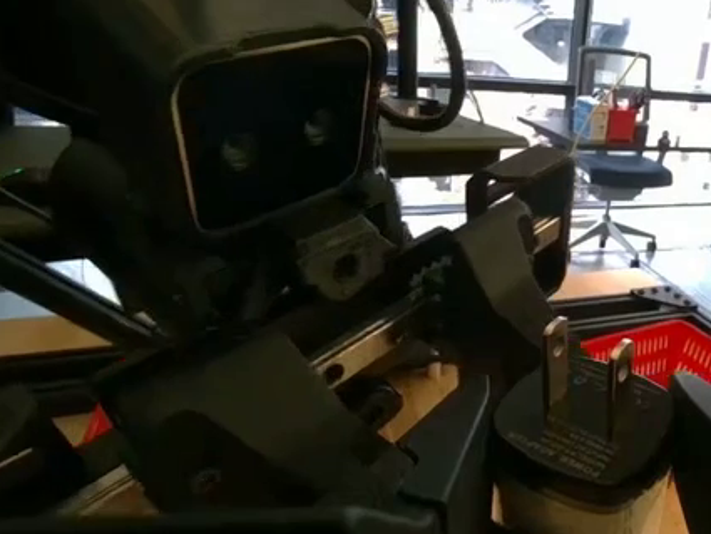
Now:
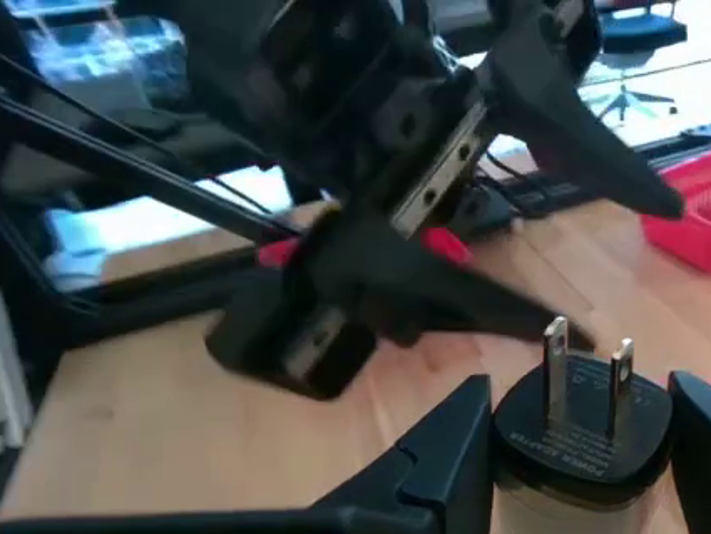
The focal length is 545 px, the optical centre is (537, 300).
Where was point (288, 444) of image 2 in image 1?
out of view
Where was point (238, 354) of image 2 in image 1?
moved
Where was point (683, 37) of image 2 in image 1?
[669, 182]
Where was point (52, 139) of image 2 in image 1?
out of view
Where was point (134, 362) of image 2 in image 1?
out of view
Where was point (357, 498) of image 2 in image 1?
on the gripper
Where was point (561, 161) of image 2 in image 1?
moved
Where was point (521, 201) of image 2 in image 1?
[445, 342]
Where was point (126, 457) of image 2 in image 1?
out of view
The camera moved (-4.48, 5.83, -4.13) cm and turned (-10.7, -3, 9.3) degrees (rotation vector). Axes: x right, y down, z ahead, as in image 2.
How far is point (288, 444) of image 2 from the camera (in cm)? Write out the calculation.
In image 1: out of view, so can't triangulate
Depth ≈ 35.7 cm
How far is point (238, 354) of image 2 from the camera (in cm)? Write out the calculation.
In image 1: it moved, so can't triangulate
Depth ≈ 15.4 cm
